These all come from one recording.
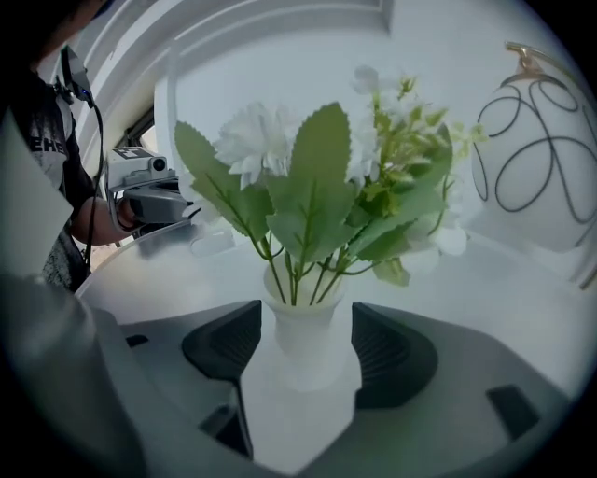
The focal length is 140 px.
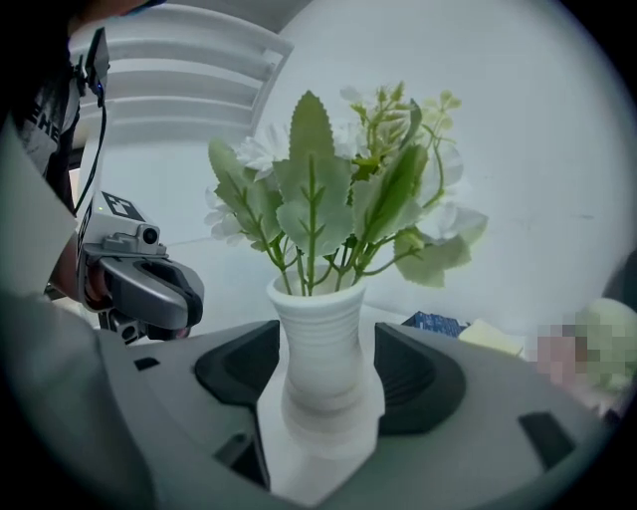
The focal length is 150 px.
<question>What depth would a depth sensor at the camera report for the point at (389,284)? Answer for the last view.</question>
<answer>The distance between the camera and the point at (389,284) comes out to 16.1 inches.</answer>
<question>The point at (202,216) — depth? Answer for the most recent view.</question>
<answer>From the lens, the point at (202,216) is about 21.1 inches away.</answer>
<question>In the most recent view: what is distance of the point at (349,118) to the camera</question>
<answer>The point at (349,118) is at a depth of 20.7 inches.</answer>
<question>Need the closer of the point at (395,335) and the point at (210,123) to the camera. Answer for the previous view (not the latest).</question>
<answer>For the point at (395,335) versus the point at (210,123), closer to the camera is the point at (395,335).</answer>
